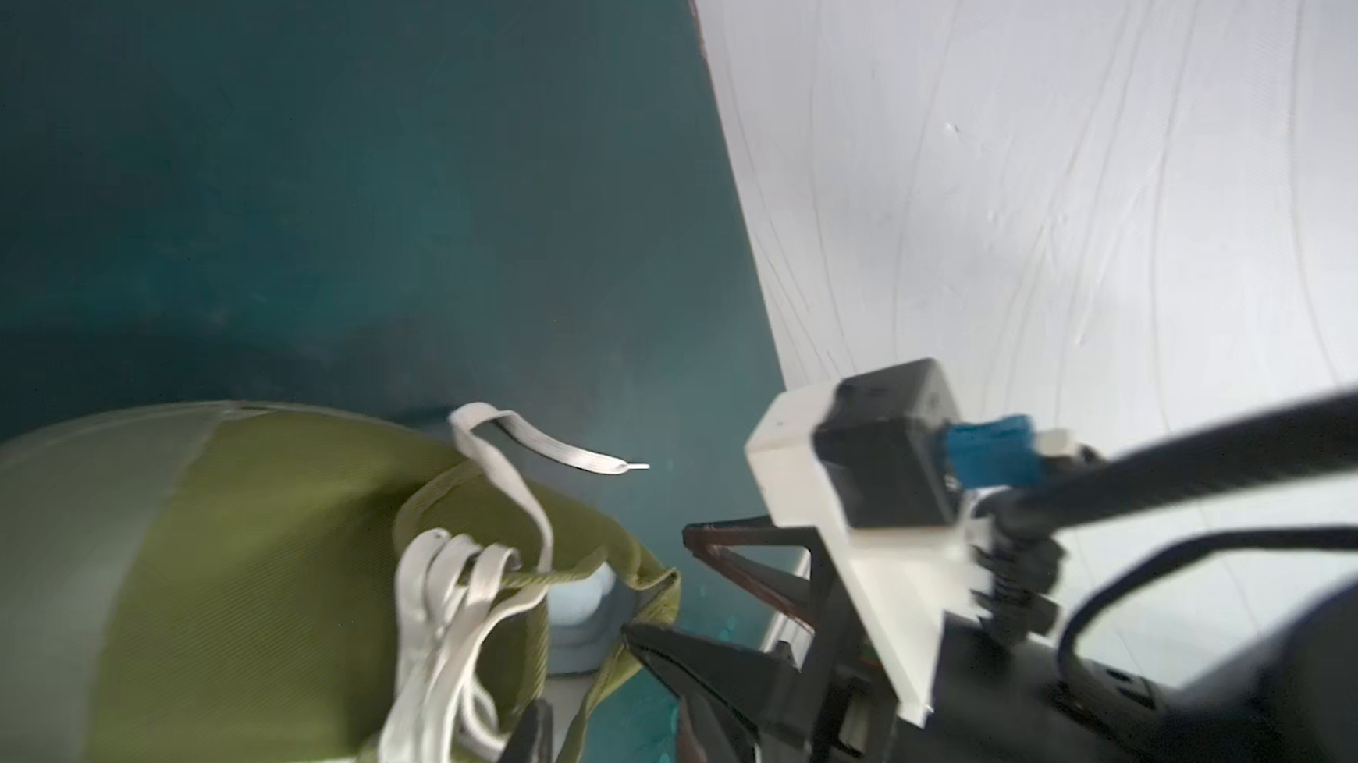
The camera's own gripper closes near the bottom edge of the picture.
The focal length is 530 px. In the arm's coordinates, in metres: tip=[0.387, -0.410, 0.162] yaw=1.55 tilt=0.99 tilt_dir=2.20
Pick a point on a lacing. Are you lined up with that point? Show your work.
Lacing: at (456, 586)
Where the gripper would land if it went straight down: (403, 649)
Error right in the picture ≈ 0.012 m
Error up in the picture ≈ 0.016 m
Picture right, in the arm's axes = (cos(yaw), sin(yaw)) = (cos(1.55), sin(1.55)) = (0.021, 1.000)
Picture up, in the arm's axes = (-sin(yaw), cos(yaw)) = (-1.000, 0.021)
Move = error right · picture right + error up · picture up = 0.012 · (0.021, 1.000) + 0.016 · (-1.000, 0.021) = (-0.016, 0.012) m
Goal = tip + move = (0.387, -0.410) + (-0.016, 0.012) = (0.371, -0.398) m
Length of the move = √((-0.016)² + 0.012²) = 0.02000 m
Lined up (within 0.02 m)? 0.02000 ≥ 0.02, so no
